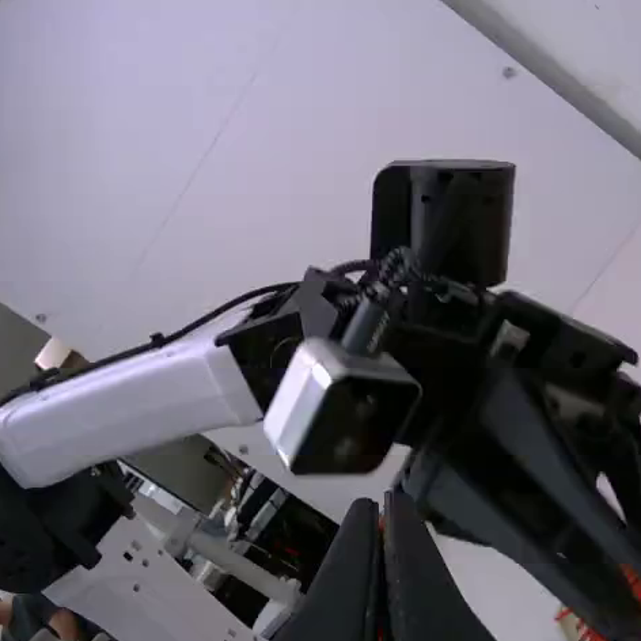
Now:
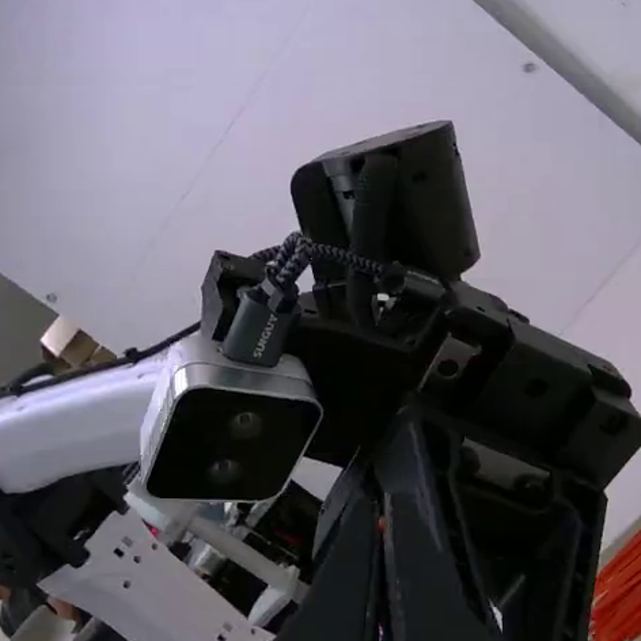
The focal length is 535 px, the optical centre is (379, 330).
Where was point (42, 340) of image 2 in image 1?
[37, 361]
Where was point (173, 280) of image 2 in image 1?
[163, 296]
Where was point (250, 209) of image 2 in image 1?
[238, 223]
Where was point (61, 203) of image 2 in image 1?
[49, 223]
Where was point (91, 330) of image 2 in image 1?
[82, 351]
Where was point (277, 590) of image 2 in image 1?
[279, 603]
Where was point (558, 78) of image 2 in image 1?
[538, 82]
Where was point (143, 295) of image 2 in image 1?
[133, 312]
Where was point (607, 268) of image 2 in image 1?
[595, 268]
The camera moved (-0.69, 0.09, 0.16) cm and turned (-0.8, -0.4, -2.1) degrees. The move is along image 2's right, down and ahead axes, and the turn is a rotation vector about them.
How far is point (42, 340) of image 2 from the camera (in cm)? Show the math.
Match in image 1: (37, 361)
Lens distortion: small
With the camera's turn undone = (37, 361) rotated by (0.8, 0.4, 2.1) degrees = (42, 341)
Disparity in y = 341 - 340 = 1 px, too small to triangulate
Estimated depth ≈ 283.4 cm
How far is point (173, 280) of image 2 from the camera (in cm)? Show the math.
Match in image 1: (163, 296)
Lens distortion: small
With the camera's turn undone = (163, 296) rotated by (0.8, 0.4, 2.1) degrees = (169, 281)
Disparity in x = 169 - 173 = -4 px, too small to triangulate
Estimated depth ≈ 86.0 cm
